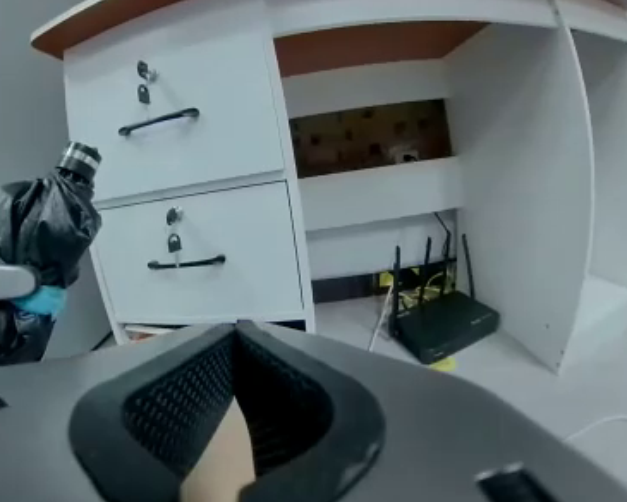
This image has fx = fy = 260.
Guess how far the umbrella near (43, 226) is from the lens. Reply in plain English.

The image puts the umbrella near (43, 226) at a depth of 13.1 centimeters.

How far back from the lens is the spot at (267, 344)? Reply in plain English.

The range from the camera to the spot at (267, 344) is 9.4 centimeters.

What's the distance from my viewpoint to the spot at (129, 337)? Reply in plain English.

The spot at (129, 337) has a depth from the camera of 37.1 centimeters.

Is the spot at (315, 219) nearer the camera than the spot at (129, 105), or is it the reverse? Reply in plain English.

Of the spot at (315, 219) and the spot at (129, 105), the camera is closer to the spot at (129, 105).

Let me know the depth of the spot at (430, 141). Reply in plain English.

The spot at (430, 141) is at a depth of 85.3 centimeters.

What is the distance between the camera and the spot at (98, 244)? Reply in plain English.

In camera coordinates, the spot at (98, 244) has a depth of 30.3 centimeters.

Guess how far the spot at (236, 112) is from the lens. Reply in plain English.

The distance between the lens and the spot at (236, 112) is 26.2 centimeters.

